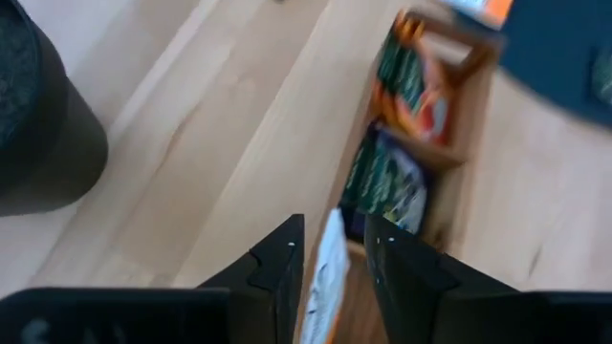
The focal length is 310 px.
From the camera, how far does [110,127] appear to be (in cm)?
22.3

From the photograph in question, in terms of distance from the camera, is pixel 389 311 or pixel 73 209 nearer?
pixel 389 311

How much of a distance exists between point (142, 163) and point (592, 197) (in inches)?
14.17

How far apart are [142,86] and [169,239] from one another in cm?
11.8

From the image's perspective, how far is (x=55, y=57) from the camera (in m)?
0.145

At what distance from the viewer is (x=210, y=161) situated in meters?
0.226

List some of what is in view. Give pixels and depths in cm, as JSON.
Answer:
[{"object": "brown wooden three-compartment tray", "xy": [420, 143], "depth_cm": 19.9}, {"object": "dark round plant pot", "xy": [43, 124], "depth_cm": 13.7}]

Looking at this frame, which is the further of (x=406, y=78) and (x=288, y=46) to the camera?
(x=288, y=46)

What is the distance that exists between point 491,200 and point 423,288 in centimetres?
21.5

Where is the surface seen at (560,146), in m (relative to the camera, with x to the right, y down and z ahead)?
(0.218, -0.024, 0.265)

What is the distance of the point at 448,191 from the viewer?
205 mm

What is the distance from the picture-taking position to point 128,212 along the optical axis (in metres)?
0.210

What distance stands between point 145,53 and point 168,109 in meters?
0.052

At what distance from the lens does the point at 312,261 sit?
0.712 ft

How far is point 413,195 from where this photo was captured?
0.208 meters

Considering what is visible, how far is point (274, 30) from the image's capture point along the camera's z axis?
0.850 feet

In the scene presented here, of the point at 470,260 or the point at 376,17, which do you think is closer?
the point at 470,260

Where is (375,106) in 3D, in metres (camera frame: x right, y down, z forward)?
(0.041, -0.042, 0.189)
